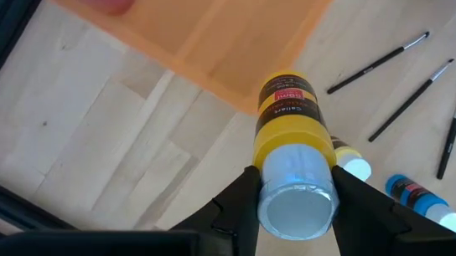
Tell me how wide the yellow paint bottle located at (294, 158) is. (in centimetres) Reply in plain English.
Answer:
Best guess: 3.2 cm.
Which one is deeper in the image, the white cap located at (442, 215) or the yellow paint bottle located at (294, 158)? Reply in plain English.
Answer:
The white cap, it's more distant.
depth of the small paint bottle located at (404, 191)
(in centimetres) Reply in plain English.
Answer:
That's 32.1 cm.
